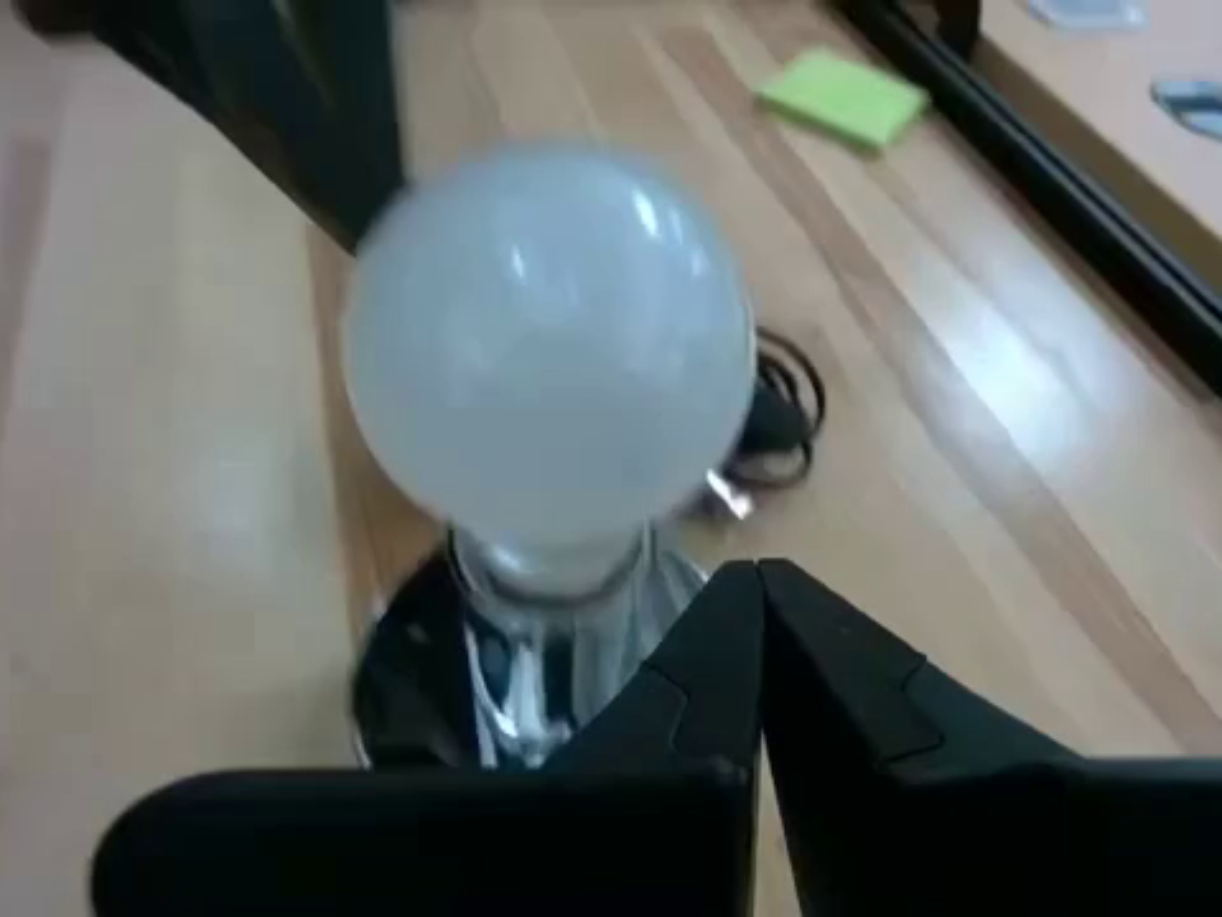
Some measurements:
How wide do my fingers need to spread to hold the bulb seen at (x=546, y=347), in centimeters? 6.2 centimeters.
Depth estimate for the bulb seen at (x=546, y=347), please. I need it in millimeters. 116 millimeters.
